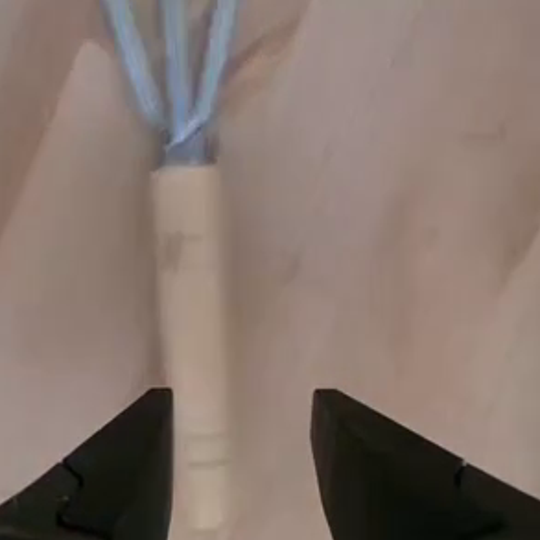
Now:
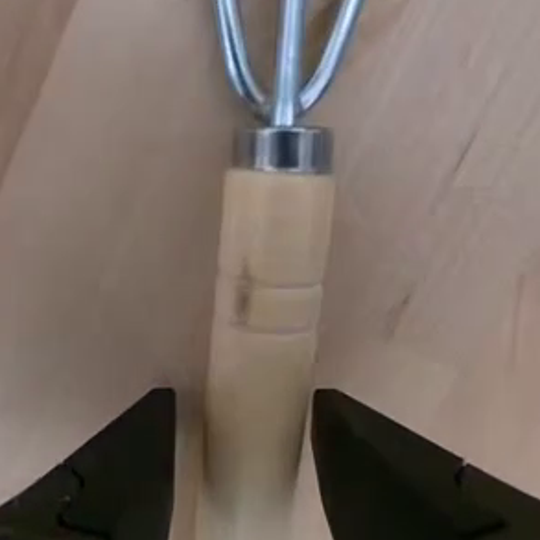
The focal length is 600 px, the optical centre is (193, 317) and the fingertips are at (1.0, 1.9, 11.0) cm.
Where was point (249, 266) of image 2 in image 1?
[173, 233]
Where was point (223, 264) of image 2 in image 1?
[158, 234]
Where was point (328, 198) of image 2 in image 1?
[216, 181]
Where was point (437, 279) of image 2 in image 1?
[316, 248]
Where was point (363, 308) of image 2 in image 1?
[267, 271]
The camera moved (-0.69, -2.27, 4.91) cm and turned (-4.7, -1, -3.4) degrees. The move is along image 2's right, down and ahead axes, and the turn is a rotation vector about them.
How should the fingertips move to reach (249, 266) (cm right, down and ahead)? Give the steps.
Same point in image 1: (173, 233)
Lens distortion: small
Corrected for the turn = (173, 233) rotated by (4.7, 1, 3.4) degrees = (190, 181)
Disparity in y = 181 - 266 = -85 px
Pixels from centre = 181 - 317 = -136 px
Depth = (focal length * move down - pixels from centre * move ahead) / disparity = (600 * (-2.27) - (-136) * 4.91) / (-85) = (-1362 - (-667.76)) / (-85) = -694.24 / (-85) = 8.2 cm
Right of the camera = (x - centre x) * depth / focal length = (249 - 193) * 8.2 / 600 = 0.8 cm
Down from the camera = (y - centre y) * depth / focal length = (266 - 317) * 8.2 / 600 = -0.7 cm
Offset = (right, down, depth) - fingertips = (0.8, -0.7, 8.2) - (1.0, 1.9, 11.0) = (-0.2, -2.6, -2.8) cm
If I closed now, would that point be between the fingertips? no
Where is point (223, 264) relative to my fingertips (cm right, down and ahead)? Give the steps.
Same point in image 1: (158, 234)
Lens distortion: small
Corrected for the turn = (158, 234) rotated by (4.7, 1, 3.4) degrees = (175, 182)
Disparity in y = 182 - 264 = -82 px
Pixels from centre = 182 - 317 = -135 px
Depth = (focal length * move down - pixels from centre * move ahead) / disparity = (600 * (-2.27) - (-135) * 4.91) / (-82) = (-1362 - (-662.85)) / (-82) = -699.15 / (-82) = 8.5 cm
Right of the camera = (x - centre x) * depth / focal length = (223 - 193) * 8.5 / 600 = 0.4 cm
Down from the camera = (y - centre y) * depth / focal length = (264 - 317) * 8.5 / 600 = -0.8 cm
Offset = (right, down, depth) - fingertips = (0.4, -0.8, 8.5) - (1.0, 1.9, 11.0) = (-0.6, -2.7, -2.5) cm
If I closed now, would that point be between the fingertips? no
